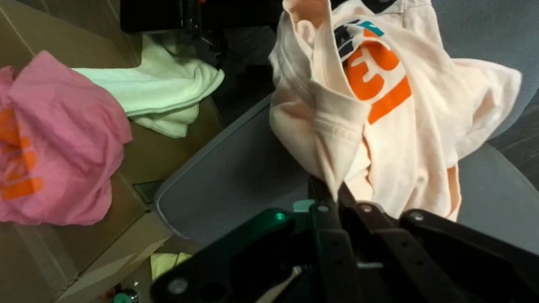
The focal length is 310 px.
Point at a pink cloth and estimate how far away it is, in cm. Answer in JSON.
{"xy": [66, 129], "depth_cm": 40.1}
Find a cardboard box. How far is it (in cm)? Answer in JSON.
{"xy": [64, 262], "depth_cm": 46.5}
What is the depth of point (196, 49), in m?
0.69
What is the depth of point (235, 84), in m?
1.45
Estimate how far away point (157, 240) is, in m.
0.62
